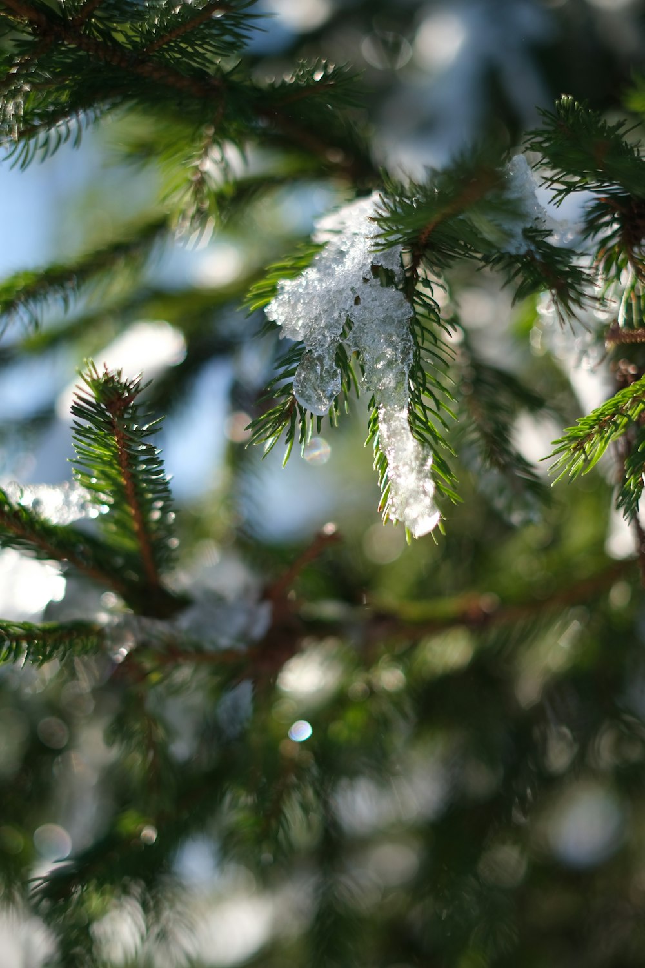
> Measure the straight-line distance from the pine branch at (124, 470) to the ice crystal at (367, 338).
7.4 centimetres
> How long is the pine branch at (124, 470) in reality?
6.4 centimetres
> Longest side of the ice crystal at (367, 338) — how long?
7.9 centimetres
